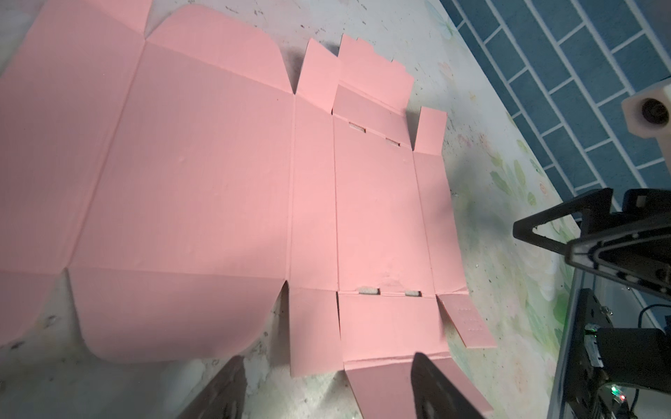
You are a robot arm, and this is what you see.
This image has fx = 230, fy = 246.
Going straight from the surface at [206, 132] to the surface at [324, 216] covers 3.8 in.
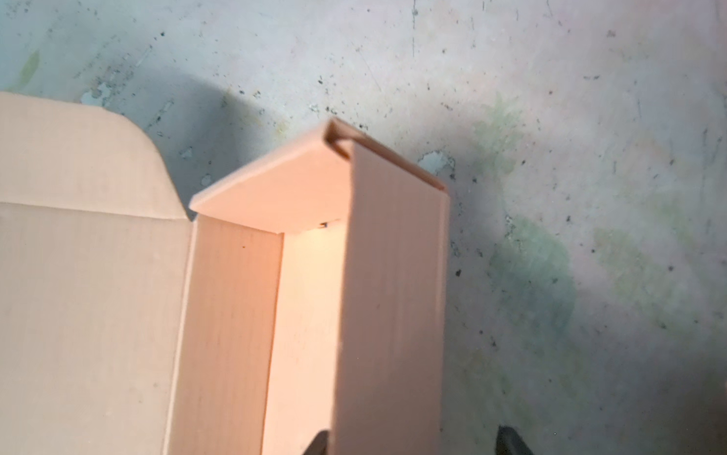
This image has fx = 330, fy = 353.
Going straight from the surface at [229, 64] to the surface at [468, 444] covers 8.9 in.
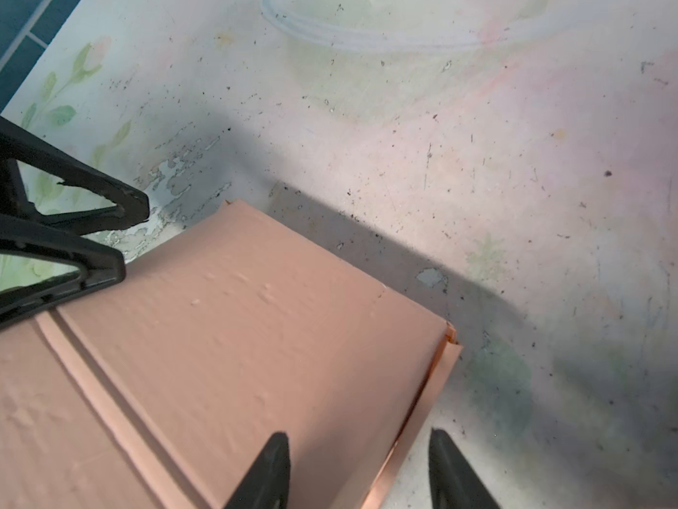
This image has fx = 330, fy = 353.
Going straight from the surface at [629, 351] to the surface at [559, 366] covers 1.2 in.
